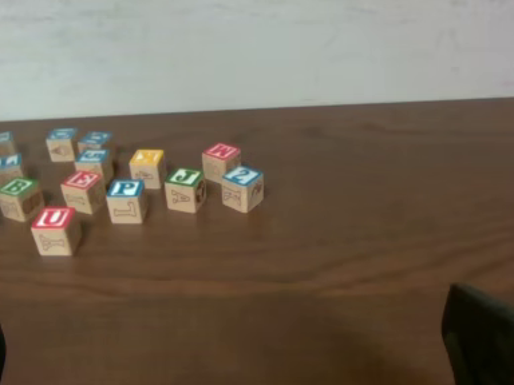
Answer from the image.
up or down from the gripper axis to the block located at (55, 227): Down.
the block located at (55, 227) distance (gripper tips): 0.293 m.
